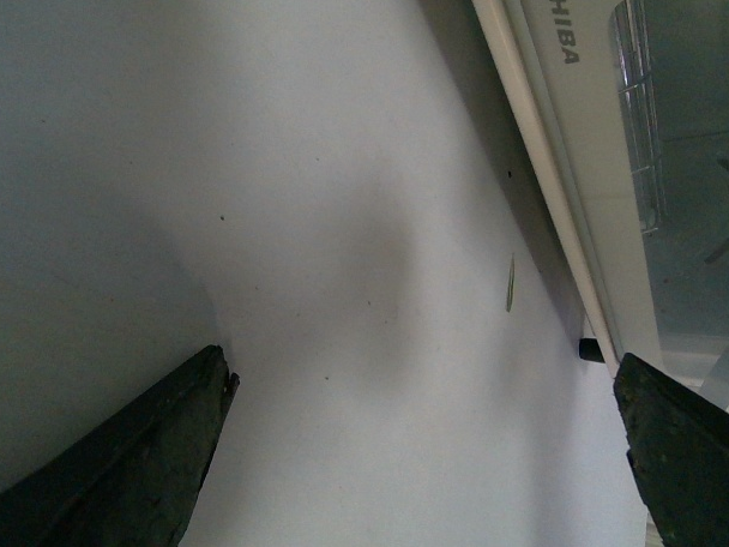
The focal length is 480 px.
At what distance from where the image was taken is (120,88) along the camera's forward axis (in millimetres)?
81

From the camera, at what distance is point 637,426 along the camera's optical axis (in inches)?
3.55

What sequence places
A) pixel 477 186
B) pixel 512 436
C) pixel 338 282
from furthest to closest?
pixel 512 436 → pixel 477 186 → pixel 338 282

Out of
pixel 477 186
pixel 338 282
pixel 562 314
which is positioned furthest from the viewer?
pixel 562 314

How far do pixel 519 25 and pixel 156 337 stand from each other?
13.2cm

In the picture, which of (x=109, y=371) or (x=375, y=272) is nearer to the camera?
(x=109, y=371)

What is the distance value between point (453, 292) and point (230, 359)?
0.110m

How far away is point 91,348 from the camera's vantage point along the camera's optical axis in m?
0.079

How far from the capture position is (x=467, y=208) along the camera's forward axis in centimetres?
19.7

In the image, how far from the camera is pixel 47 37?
0.235 ft

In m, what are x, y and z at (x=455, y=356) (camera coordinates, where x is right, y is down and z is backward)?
(0.037, 0.034, -0.194)

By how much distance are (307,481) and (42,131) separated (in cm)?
9.5

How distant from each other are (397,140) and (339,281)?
0.169 feet

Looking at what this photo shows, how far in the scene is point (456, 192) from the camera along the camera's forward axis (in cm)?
18.8

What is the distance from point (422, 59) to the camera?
163 mm

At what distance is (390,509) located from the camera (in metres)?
0.154

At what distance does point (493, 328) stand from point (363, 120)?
13.0cm

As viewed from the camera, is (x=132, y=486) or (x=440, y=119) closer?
(x=132, y=486)

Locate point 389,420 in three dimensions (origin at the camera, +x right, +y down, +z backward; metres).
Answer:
(0.008, 0.047, -0.153)

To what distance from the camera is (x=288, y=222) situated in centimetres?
11.3

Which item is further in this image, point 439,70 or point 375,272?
point 439,70

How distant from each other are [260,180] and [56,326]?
49mm

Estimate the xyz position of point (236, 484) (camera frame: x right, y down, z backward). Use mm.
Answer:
(-27, 45, -101)
